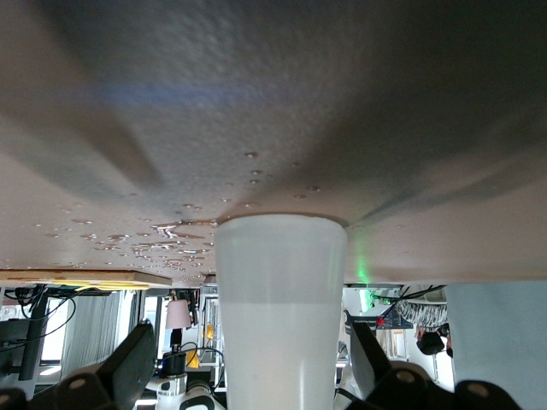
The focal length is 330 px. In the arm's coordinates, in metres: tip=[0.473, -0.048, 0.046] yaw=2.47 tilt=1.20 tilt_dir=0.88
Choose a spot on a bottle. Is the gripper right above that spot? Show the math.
Bottle: pixel (278, 307)
Going straight down, the gripper lands at: (256, 226)
Offset right in the picture ≈ 0.011 m
Offset up in the picture ≈ 0.019 m (measured in the arm's xy plane; from this camera angle, the point appears below the landing spot)
Picture right, in the arm's axes = (cos(yaw), sin(yaw)) = (cos(2.47), sin(2.47)) = (-0.783, 0.622)
Picture up, in the arm's axes = (-sin(yaw), cos(yaw)) = (-0.622, -0.783)
Move = offset right × picture right + offset up × picture up = 0.011 × (-0.783, 0.622) + 0.019 × (-0.622, -0.783) = (-0.020, -0.008) m
New position = tip + move = (0.473, -0.048) + (-0.020, -0.008) = (0.453, -0.056) m
Length of the move = √((-0.020)² + (-0.008)²) = 0.022 m
Lined up (within 0.02 m)? 0.022 ≥ 0.02, so no
